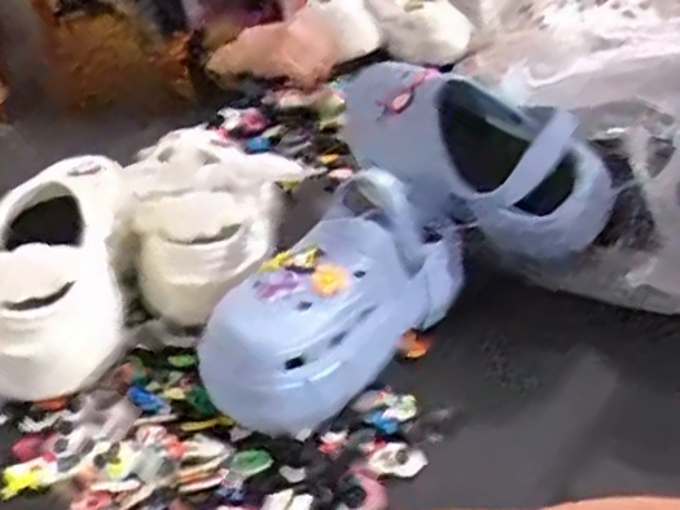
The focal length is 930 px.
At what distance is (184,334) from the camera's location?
74.6cm

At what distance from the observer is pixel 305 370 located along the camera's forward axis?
2.068 ft

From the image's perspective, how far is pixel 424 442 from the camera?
66.7cm

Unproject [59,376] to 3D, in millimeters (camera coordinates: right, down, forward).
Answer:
(-197, 85, 661)

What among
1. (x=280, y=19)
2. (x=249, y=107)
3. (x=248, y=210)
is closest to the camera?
(x=248, y=210)

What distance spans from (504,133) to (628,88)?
0.19 meters

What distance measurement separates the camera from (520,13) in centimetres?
124.6

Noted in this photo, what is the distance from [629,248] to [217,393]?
347 millimetres

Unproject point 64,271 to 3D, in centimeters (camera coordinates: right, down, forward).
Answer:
(-19.4, 1.1, 66.1)

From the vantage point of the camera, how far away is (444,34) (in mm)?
1247

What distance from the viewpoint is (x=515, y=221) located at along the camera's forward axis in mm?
735

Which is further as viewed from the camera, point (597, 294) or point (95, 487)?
point (597, 294)

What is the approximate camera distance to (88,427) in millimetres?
665

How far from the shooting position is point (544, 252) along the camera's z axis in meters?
0.76

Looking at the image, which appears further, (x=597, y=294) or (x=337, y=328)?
(x=597, y=294)

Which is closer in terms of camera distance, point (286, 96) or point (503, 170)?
point (503, 170)

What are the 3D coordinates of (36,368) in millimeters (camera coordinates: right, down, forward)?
(-210, 79, 652)

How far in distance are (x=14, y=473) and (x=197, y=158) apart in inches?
11.21

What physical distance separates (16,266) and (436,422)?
32.0 centimetres

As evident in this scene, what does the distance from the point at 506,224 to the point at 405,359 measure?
0.447ft

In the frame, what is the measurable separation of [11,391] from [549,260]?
42.6 cm

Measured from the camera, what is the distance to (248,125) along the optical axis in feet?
3.71

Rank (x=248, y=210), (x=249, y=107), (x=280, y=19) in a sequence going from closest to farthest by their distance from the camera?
1. (x=248, y=210)
2. (x=249, y=107)
3. (x=280, y=19)
